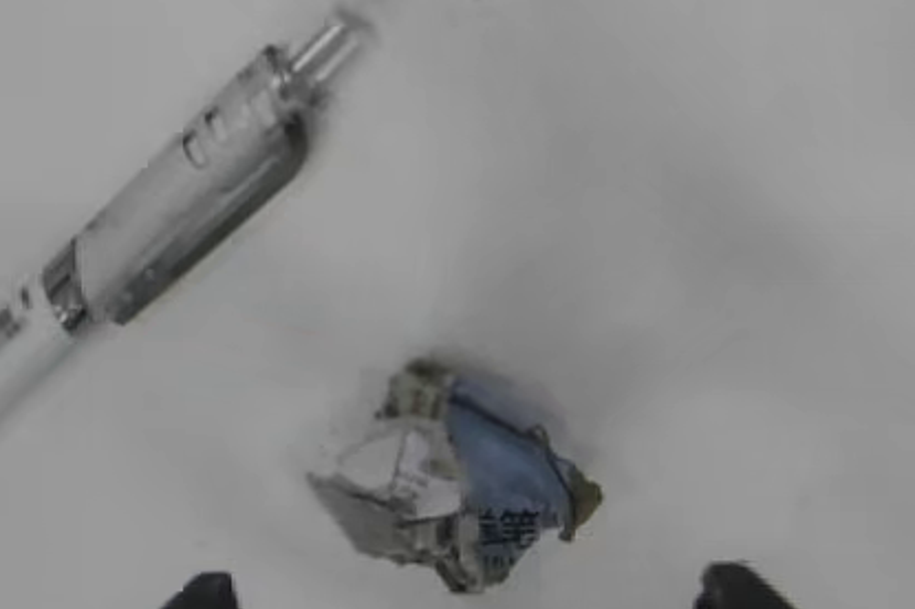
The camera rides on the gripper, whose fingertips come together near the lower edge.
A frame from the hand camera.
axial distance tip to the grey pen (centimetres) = 6
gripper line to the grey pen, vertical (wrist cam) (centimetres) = 4 up
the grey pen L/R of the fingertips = left
